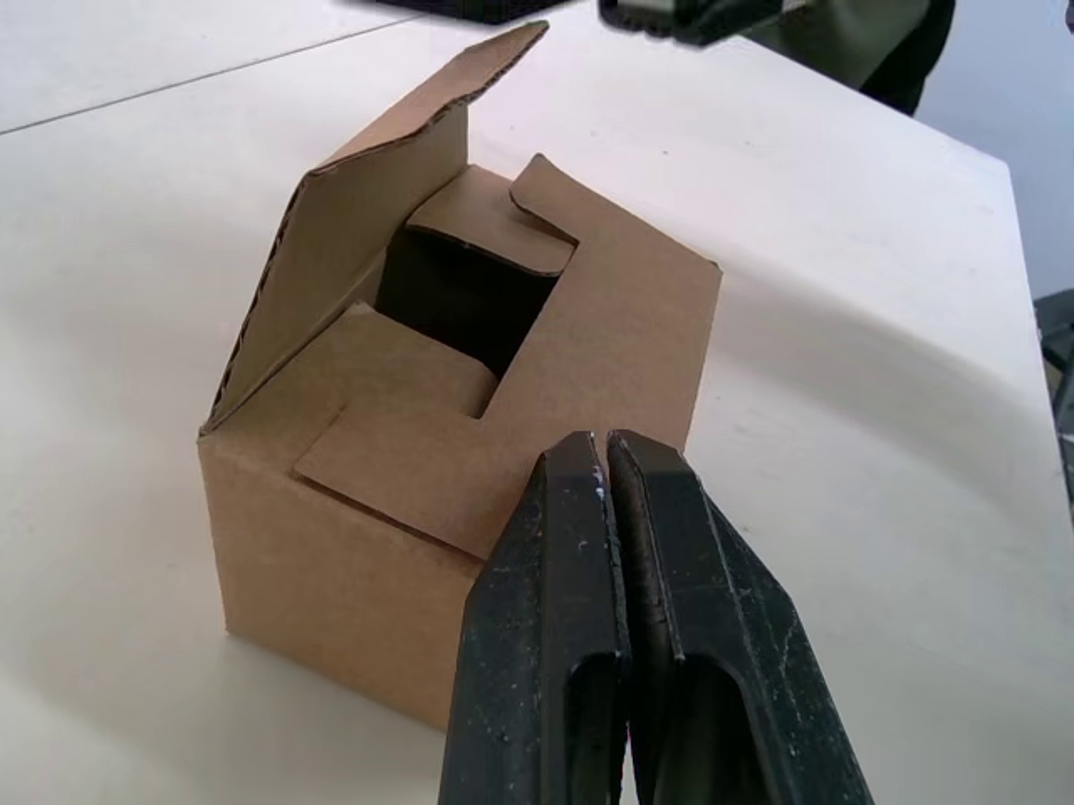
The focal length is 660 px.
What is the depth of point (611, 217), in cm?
15.3
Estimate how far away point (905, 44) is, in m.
0.75
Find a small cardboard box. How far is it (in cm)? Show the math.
Location: (420, 264)
Edge pixels: (227, 624), (593, 193)
Span in pixels = sqrt((593 - 227)^2 + (624 - 193)^2) = 565 px
Real span ≈ 12.3 cm
Distance from the camera = focal length * real span / span in pixels = 660 * 12.3 / 565 = 14.4 cm
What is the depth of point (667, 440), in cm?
11.5
